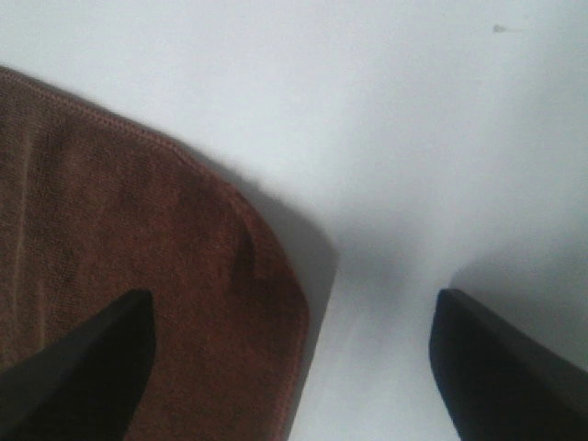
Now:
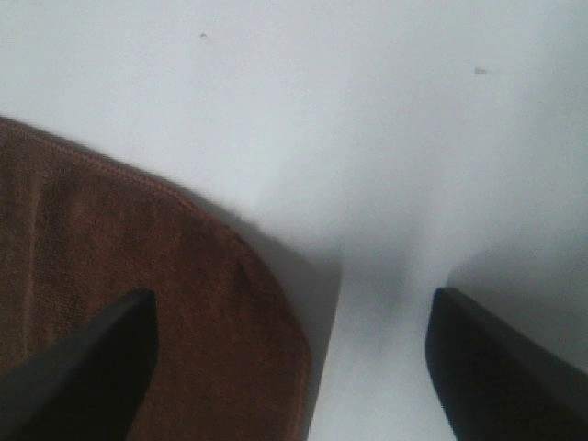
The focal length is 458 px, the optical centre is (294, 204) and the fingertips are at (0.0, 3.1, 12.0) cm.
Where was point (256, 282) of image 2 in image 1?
[256, 240]
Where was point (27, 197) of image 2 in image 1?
[18, 147]
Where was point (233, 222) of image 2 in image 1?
[235, 179]
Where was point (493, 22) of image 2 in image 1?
out of view
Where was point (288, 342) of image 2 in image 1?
[285, 300]
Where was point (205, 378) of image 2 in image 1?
[200, 338]
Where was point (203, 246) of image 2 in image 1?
[202, 203]
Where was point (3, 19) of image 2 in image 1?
out of view
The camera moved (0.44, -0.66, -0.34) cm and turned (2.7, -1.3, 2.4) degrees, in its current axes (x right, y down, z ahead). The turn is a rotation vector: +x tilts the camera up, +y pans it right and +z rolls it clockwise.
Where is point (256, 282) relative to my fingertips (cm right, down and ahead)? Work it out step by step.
Match in image 1: (256, 240)
Lens distortion: small
With the camera's turn undone = (256, 240) rotated by (-2.7, 1.3, -2.4) degrees = (268, 263)
Shift in y = 263 - 282 = -19 px
Pixels from centre = 263 - 204 = 59 px
Depth = (focal length * move down - pixels from centre * move ahead) / shift = (458 * (-0.66) - 59 * (-0.34)) / (-19) = (-302.28 - (-20.06)) / (-19) = -282.22 / (-19) = 14.9 cm
Right of the camera = (x - centre x) * depth / focal length = (256 - 294) * 14.9 / 458 = -1.2 cm
Down from the camera = (y - centre y) * depth / focal length = (282 - 204) * 14.9 / 458 = 2.5 cm
Offset = (right, down, depth) - fingertips = (-1.2, 2.5, 14.9) - (0.0, 3.1, 12.0) = (-1.2, -0.6, 2.9) cm
Is that point where the fingertips would close? no
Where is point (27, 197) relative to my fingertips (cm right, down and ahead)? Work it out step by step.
Match in image 1: (18, 147)
Lens distortion: small
With the camera's turn undone = (18, 147) rotated by (-2.7, 1.3, -2.4) degrees = (31, 181)
Shift in y = 181 - 197 = -16 px
Pixels from centre = 181 - 204 = -23 px
Depth = (focal length * move down - pixels from centre * move ahead) / shift = (458 * (-0.66) - (-23) * (-0.34)) / (-16) = (-302.28 - 7.82) / (-16) = -310.1 / (-16) = 19.4 cm
Right of the camera = (x - centre x) * depth / focal length = (27 - 294) * 19.4 / 458 = -11.3 cm
Down from the camera = (y - centre y) * depth / focal length = (197 - 204) * 19.4 / 458 = -0.3 cm
Offset = (right, down, depth) - fingertips = (-11.3, -0.3, 19.4) - (0.0, 3.1, 12.0) = (-11.3, -3.4, 7.4) cm
Is that point where the fingertips would close? no
